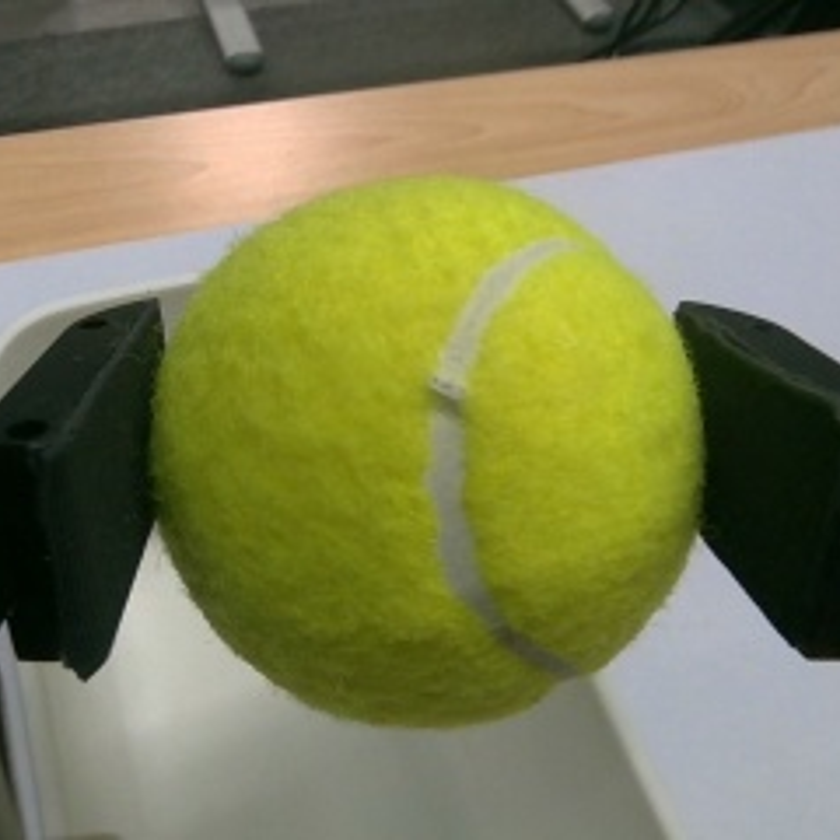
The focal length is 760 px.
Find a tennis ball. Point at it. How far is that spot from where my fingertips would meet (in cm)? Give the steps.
Where the fingertips would meet: at (400, 387), depth ≈ 10.8 cm
Tennis ball: at (425, 432), depth ≈ 7.7 cm
Ahead = object depth − fingertip depth = 7.7 − 10.8 = -3.1 cm
Right of the fingertips ≈ 0.1 cm
Down from the fingertips ≈ 0.6 cm
Straight-line distance = √(ahead² + right² + down²) = √((-3.1)² + 0.1² + 0.6²) = 3.2 cm
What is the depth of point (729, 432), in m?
0.10
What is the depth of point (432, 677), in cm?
8.4
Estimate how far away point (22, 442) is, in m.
0.07
